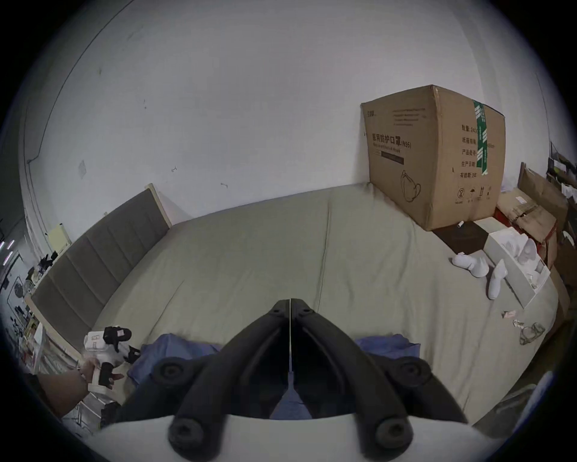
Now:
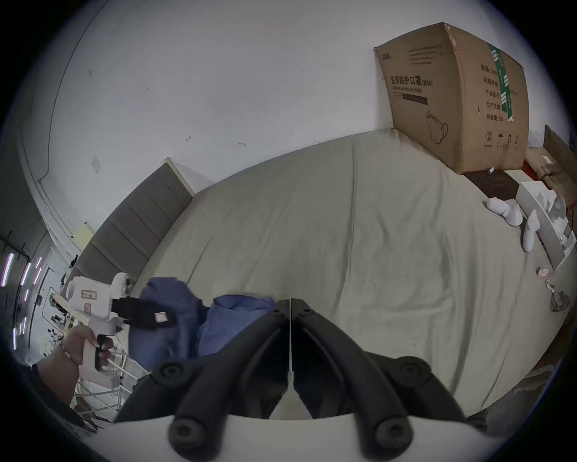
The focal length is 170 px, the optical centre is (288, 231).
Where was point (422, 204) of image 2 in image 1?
[389, 264]
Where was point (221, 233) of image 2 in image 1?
[194, 275]
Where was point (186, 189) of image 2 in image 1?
[164, 220]
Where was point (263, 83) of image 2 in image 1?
[252, 127]
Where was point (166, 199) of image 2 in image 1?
[143, 226]
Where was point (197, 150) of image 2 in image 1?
[180, 182]
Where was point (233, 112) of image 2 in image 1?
[221, 152]
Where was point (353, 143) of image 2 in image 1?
[330, 197]
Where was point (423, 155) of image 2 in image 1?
[395, 212]
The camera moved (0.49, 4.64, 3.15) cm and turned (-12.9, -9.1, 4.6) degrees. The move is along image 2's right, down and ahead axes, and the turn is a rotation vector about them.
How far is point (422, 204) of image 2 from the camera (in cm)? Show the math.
Same point in image 1: (389, 264)
Lens distortion: too large to triangulate
Depth ~ 34.2 cm
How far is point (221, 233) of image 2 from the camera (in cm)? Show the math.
Same point in image 1: (194, 275)
Lens distortion: too large to triangulate
Depth ~ 59.9 cm
